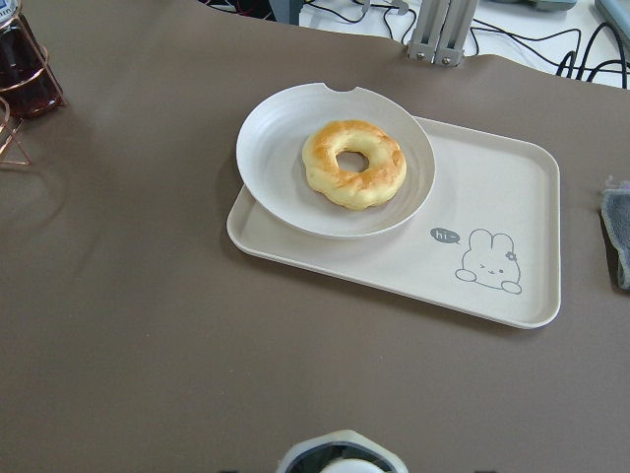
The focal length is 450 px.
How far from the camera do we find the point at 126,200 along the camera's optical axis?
1.476 feet

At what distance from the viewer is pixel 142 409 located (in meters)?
0.345

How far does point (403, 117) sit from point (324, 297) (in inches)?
8.65

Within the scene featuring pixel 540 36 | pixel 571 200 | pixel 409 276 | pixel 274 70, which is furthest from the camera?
pixel 540 36

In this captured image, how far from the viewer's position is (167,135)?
0.499 m

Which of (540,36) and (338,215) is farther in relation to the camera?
(540,36)

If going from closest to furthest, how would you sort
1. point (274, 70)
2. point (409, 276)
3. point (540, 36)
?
1. point (409, 276)
2. point (274, 70)
3. point (540, 36)

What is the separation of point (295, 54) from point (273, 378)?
41.2 centimetres

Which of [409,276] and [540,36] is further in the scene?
[540,36]

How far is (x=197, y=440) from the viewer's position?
33.4 cm

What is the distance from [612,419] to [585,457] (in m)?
0.041

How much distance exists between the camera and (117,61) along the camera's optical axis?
565 millimetres

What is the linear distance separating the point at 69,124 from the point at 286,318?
1.098 feet

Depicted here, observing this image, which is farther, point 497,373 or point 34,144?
point 34,144

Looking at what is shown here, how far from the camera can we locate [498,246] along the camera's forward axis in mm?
434

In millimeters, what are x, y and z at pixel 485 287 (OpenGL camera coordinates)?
(153, -47, -410)

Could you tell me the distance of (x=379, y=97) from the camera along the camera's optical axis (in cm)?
50.0

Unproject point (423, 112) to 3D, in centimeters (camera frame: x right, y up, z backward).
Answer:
(12.6, 14.3, -53.2)

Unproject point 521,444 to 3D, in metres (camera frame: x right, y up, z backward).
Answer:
(0.154, -0.157, -0.341)

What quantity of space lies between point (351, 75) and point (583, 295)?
0.356 metres

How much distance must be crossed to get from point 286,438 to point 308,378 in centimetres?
4.6

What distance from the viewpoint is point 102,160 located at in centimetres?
47.7

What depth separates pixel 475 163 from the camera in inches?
19.34
